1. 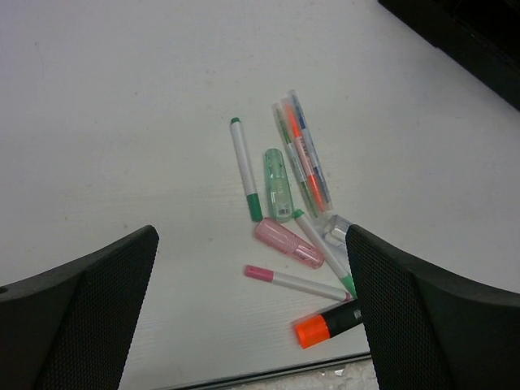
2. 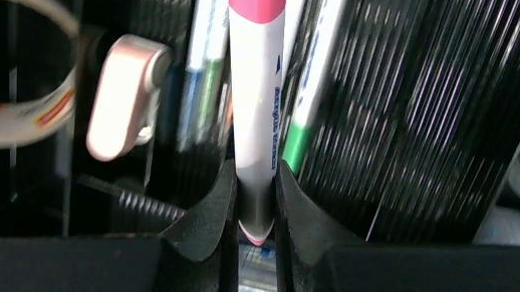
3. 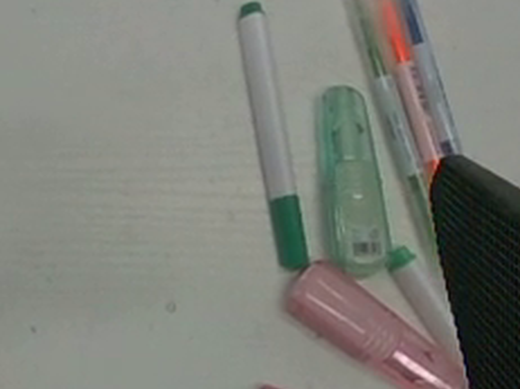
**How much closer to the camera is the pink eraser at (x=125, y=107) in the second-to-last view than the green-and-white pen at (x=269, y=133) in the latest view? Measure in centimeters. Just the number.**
18

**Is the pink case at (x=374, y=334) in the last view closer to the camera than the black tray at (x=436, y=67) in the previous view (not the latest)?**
no

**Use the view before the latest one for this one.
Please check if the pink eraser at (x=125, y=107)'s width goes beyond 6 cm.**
no

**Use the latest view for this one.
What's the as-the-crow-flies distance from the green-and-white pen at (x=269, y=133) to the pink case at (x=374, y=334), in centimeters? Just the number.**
10

